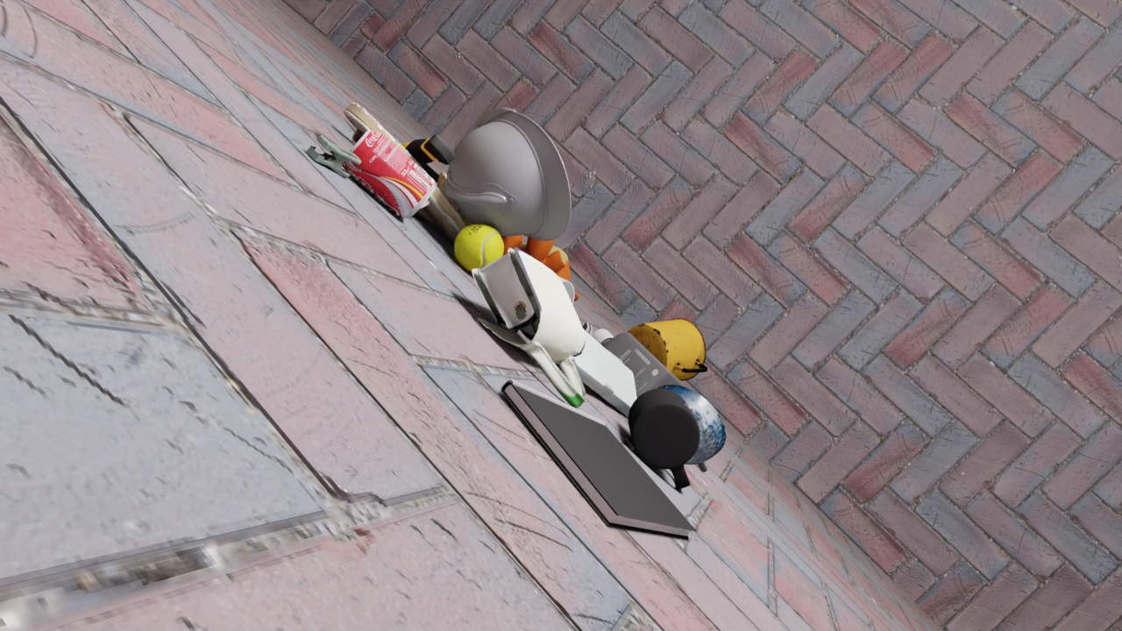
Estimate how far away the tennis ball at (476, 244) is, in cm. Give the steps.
Opposite edges: (453, 247), (504, 247)
Physical size: about 6.8 cm
Apparent size = 504 - 453 = 51 px
Focal length: about 800 px
Distance from the camera = focal length * physical size / apparent size = 800 * 6.8 / 51 = 106.7 cm
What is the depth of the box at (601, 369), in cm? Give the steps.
Opposite edges: (573, 356), (629, 411)
Physical size: about 10.3 cm
Apparent size = sqrt((629 - 573)^2 + (411 - 356)^2) = 78 px
Distance from the camera = focal length * physical size / apparent size = 800 * 10.3 / 78 = 105.6 cm
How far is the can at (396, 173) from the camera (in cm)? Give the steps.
Opposite edges: (355, 142), (426, 206)
Physical size: about 11.7 cm
Apparent size = sqrt((426 - 355)^2 + (206 - 142)^2) = 96 px
Distance from the camera = focal length * physical size / apparent size = 800 * 11.7 / 96 = 97.5 cm
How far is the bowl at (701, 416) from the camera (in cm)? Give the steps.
Opposite edges: (671, 384), (699, 466)
Physical size: about 11.2 cm
Apparent size = sqrt((699 - 671)^2 + (466 - 384)^2) = 87 px
Distance from the camera = focal length * physical size / apparent size = 800 * 11.2 / 87 = 103.0 cm
